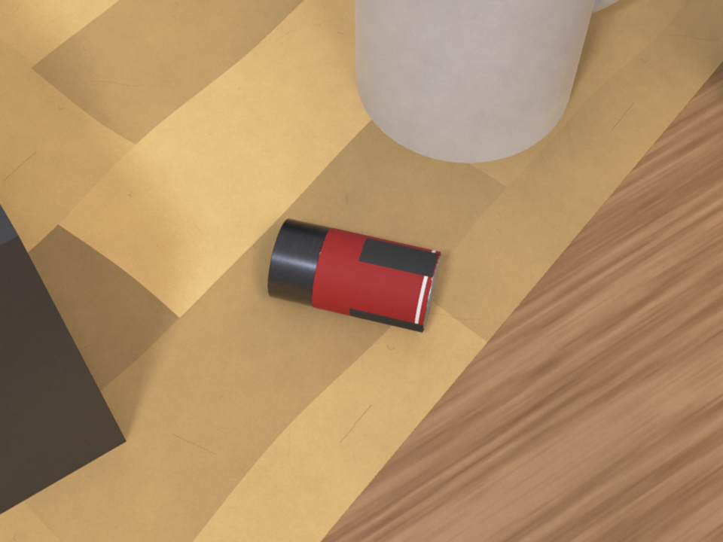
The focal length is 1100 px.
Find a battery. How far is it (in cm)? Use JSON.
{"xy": [353, 274], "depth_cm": 33.3}
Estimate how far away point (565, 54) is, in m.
0.351
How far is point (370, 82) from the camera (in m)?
0.376
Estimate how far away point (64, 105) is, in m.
0.395
